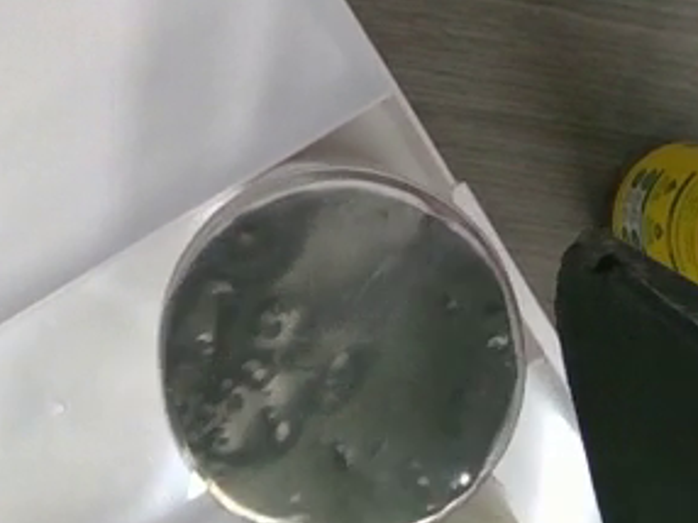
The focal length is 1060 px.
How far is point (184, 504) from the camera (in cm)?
31.0
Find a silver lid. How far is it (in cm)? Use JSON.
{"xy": [345, 318], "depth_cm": 15.9}
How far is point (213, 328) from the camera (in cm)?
16.1
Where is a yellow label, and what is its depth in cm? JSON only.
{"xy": [696, 189], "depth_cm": 24.4}
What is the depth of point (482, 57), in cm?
31.1
